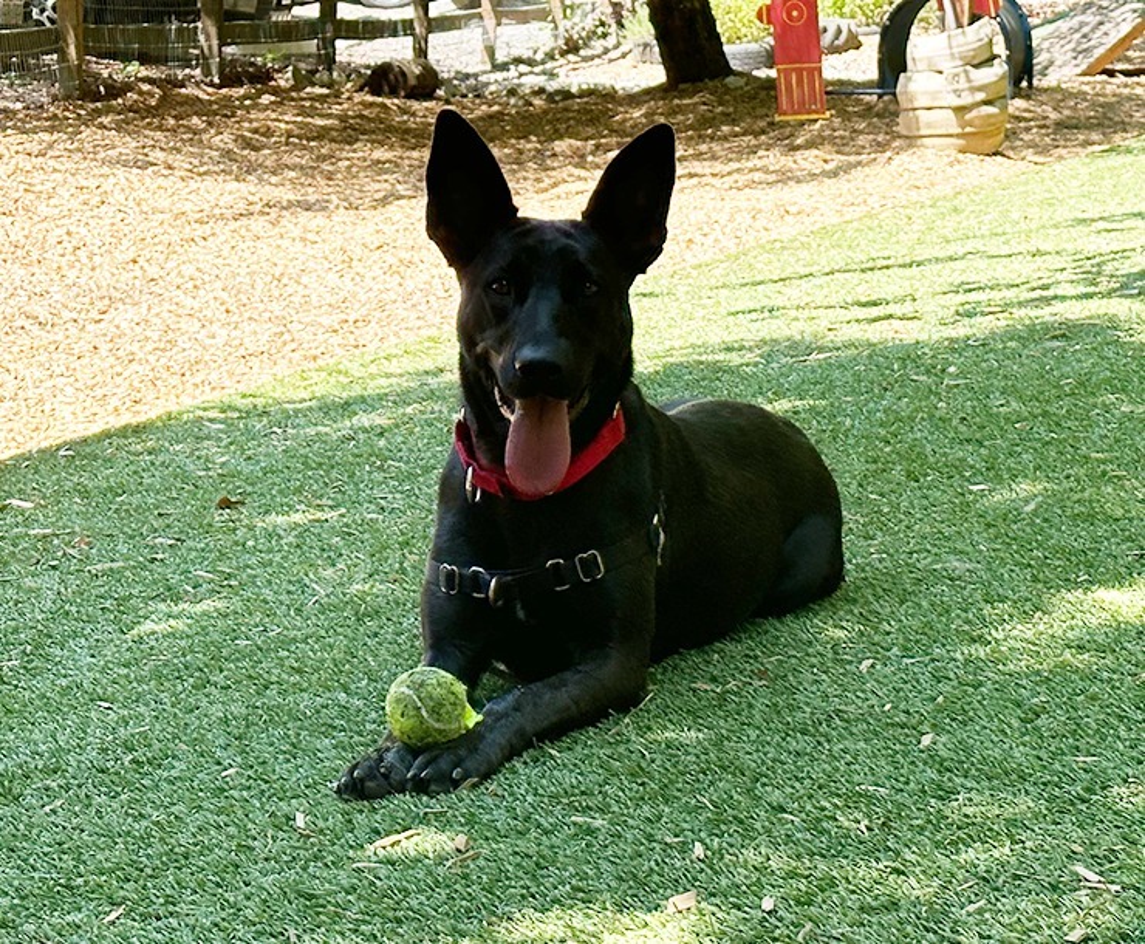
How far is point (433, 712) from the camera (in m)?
3.59
